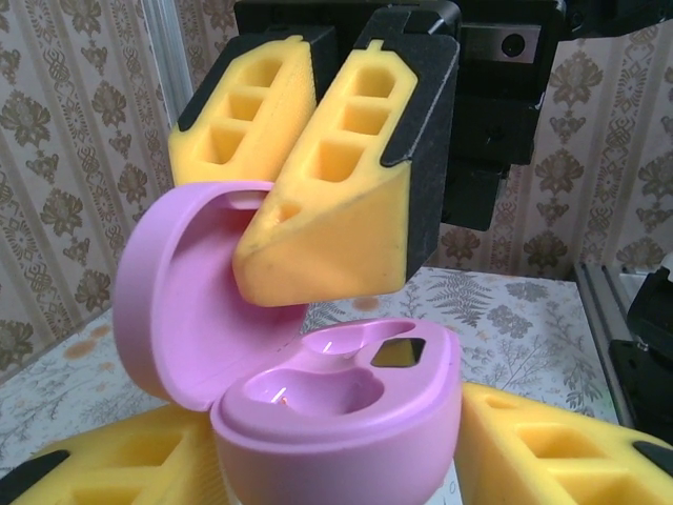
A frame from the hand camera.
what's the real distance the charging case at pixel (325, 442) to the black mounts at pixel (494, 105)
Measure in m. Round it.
0.11 meters.
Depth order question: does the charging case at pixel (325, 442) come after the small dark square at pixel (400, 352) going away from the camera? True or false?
False.
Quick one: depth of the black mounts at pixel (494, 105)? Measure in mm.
117 millimeters.
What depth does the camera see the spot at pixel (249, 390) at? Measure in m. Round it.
0.07 meters.
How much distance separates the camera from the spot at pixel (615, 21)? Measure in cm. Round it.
18 centimeters.
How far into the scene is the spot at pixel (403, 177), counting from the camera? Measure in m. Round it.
0.08 meters.
